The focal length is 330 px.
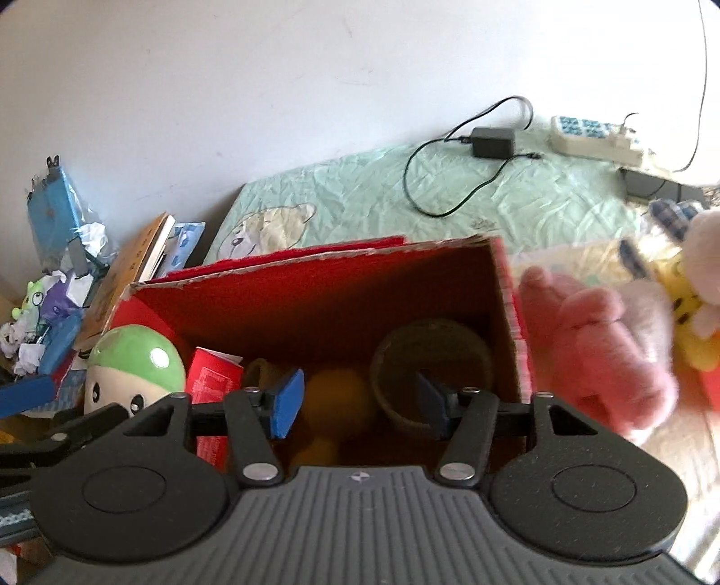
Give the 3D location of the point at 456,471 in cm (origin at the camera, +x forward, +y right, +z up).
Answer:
(5.6, 1.8, -3.5)

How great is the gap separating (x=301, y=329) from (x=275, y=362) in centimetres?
5.5

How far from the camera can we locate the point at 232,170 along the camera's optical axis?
587mm

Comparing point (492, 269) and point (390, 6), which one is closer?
point (492, 269)

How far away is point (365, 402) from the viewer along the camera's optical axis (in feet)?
0.726

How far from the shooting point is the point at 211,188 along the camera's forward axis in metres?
0.617

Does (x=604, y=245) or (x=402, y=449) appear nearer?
(x=402, y=449)

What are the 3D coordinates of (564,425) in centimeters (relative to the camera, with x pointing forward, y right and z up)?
(7.1, 5.3, -3.5)

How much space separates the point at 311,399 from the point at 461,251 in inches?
5.50

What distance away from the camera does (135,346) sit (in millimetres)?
182

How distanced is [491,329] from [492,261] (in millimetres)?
61

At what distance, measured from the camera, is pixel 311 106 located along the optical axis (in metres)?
0.498

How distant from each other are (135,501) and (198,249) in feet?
2.256

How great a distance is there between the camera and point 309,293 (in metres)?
0.224

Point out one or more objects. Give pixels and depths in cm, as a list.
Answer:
- dark round pot [432,360]: 23.5 cm
- red packet [212,383]: 23.6 cm
- orange toy [338,396]: 22.1 cm
- pink plush [599,351]: 15.8 cm

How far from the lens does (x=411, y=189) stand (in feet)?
1.470

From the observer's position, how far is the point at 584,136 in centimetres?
39.0

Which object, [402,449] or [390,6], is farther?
[390,6]
